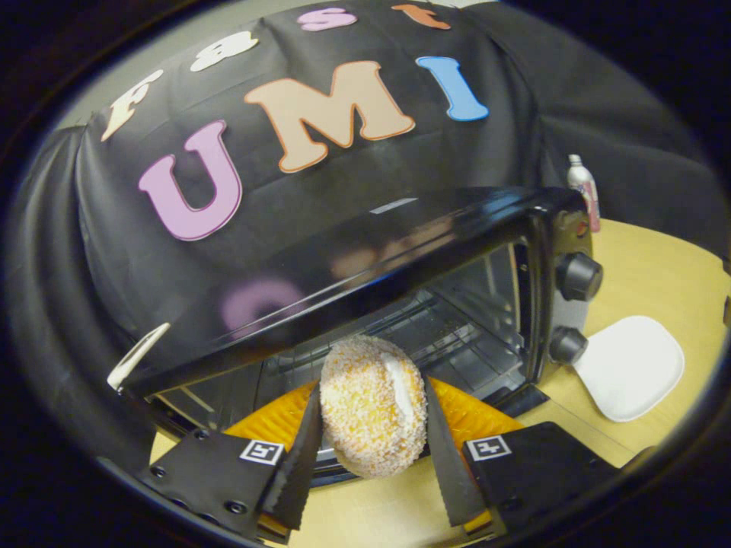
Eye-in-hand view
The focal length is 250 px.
Point (447, 465) is at a depth of 5.7 centimeters.
Measured in 3D, the distance from point (349, 135) to point (494, 336) is 54.4 centimeters.
Between point (349, 135) and point (438, 242), the one closer to the camera is point (438, 242).
The actual distance between point (276, 153) and point (397, 377) is close to 56.3 centimeters.
The distance from the camera to point (397, 377) is 11.2 centimeters.
